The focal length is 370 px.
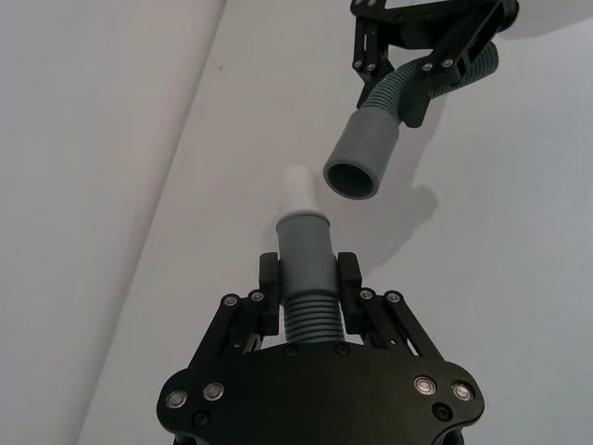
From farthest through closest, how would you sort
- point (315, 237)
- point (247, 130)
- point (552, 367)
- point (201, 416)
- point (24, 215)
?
point (247, 130), point (24, 215), point (552, 367), point (315, 237), point (201, 416)

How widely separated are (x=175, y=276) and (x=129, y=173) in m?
0.131

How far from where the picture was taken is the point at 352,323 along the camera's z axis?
140 millimetres

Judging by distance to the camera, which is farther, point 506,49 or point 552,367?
point 506,49

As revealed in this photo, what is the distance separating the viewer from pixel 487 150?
0.955ft

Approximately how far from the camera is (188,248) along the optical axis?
0.346 metres

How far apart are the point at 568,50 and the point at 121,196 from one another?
1.413ft

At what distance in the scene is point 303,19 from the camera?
453 millimetres

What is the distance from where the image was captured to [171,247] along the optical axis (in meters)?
0.354

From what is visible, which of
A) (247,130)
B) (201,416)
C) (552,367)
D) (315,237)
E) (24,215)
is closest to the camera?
(201,416)

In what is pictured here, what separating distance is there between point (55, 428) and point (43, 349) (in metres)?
0.068

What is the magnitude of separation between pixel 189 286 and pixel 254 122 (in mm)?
183

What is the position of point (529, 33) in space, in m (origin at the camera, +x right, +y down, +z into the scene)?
(0.207, -0.168, 0.319)

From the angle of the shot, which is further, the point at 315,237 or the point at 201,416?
the point at 315,237

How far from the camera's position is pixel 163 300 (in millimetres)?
327

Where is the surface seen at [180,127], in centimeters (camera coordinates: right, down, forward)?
(-13.6, -11.3, 42.8)

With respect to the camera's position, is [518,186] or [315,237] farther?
[518,186]

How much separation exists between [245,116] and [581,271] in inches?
12.90

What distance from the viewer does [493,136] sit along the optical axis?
29.4cm

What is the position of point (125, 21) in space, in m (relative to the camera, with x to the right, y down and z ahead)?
(-0.174, -0.207, 0.369)

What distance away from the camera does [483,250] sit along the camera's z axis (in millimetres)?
261

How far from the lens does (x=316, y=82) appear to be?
387 millimetres

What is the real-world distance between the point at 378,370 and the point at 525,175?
9.55 inches
